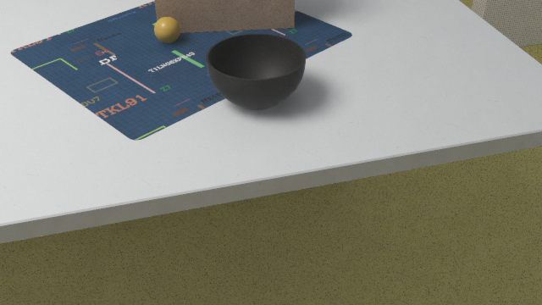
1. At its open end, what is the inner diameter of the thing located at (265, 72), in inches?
5 inches
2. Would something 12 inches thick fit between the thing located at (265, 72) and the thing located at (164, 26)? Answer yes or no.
no
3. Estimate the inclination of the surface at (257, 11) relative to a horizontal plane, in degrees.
90 deg
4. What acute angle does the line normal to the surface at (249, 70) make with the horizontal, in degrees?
40 deg
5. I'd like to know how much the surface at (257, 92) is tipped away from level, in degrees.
79 deg
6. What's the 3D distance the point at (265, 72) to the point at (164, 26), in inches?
8 inches
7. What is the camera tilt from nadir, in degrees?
54 deg
